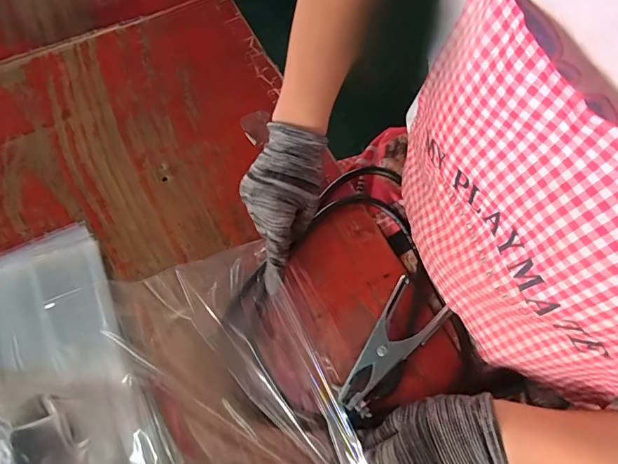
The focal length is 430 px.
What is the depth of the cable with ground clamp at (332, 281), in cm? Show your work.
Opposite edges: (293, 242), (460, 386)
Physical span ≈ 21.5 cm
Span in pixels = sqrt((460 - 293)^2 + (386 - 242)^2) = 221 px
Depth = focal length * physical span / span in pixels = 430 * 21.5 / 221 = 41.8 cm
